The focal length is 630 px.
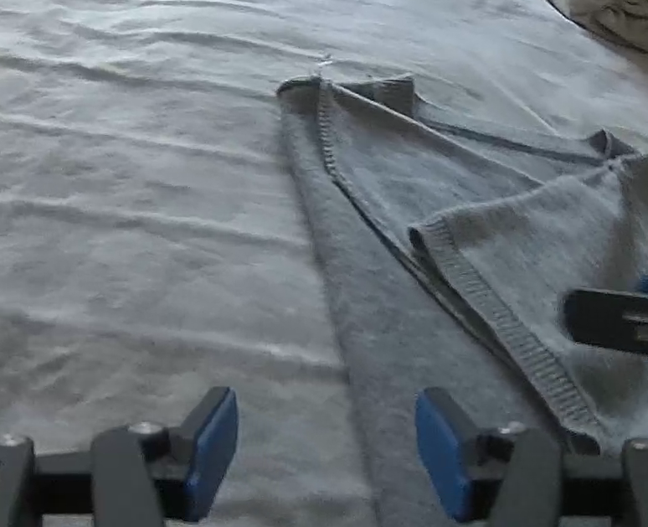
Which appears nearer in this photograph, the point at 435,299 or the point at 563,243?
the point at 435,299

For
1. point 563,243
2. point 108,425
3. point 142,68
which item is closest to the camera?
point 108,425

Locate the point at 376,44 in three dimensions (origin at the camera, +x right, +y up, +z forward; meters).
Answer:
(0.038, 0.160, 0.440)

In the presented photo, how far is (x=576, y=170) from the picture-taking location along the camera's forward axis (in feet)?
1.266

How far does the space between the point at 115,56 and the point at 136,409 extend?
0.766 feet

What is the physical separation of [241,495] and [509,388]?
0.362 ft

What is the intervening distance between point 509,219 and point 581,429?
0.389 feet

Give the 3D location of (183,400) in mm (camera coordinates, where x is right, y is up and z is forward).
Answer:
(-47, -46, 204)

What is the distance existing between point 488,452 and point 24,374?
6.19 inches

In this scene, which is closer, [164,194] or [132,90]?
[164,194]

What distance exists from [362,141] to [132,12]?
0.196m

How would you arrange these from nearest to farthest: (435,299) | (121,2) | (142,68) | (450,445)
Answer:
(450,445) < (435,299) < (142,68) < (121,2)

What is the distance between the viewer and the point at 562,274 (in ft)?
0.933

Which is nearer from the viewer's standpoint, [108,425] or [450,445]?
[450,445]

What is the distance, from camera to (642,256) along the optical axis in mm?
325

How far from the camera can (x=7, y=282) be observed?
21.5cm

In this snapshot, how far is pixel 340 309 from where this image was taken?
0.245 meters

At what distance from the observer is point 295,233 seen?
0.913 feet

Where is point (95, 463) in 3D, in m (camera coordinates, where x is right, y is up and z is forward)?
(-0.035, -0.031, 0.090)

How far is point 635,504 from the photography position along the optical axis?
0.245ft

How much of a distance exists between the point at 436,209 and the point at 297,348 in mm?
113

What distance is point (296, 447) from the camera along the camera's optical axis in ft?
0.668

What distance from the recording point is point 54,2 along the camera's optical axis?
37.5 centimetres
